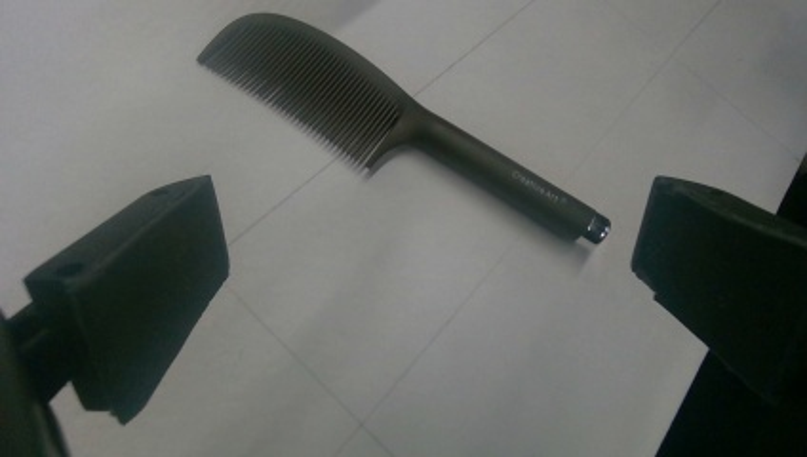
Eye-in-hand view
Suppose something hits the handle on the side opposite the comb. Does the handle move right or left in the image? Left.
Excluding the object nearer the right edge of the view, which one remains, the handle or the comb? The comb.
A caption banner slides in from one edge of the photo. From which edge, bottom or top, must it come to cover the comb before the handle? Top.
